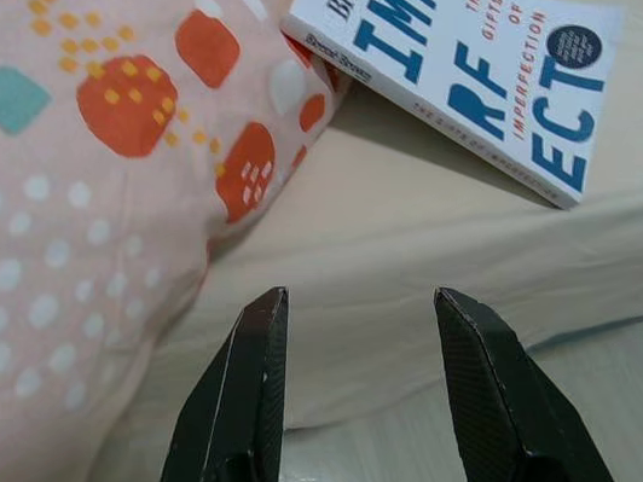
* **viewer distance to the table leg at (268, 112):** Not in frame
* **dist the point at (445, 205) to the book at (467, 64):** 9 centimetres
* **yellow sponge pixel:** Not in the image
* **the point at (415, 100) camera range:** 27 centimetres
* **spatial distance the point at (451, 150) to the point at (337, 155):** 7 centimetres
